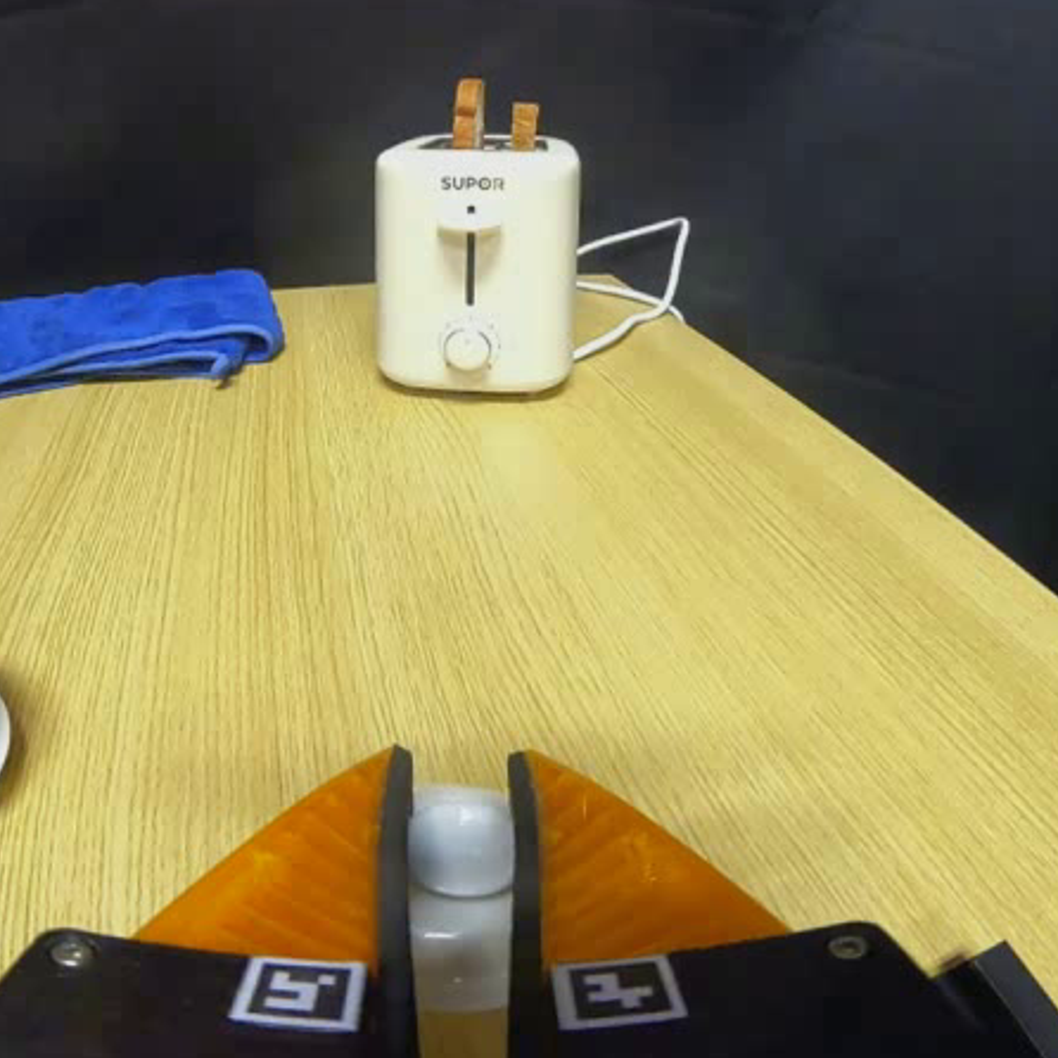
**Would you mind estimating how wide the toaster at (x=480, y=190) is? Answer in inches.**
~5 in

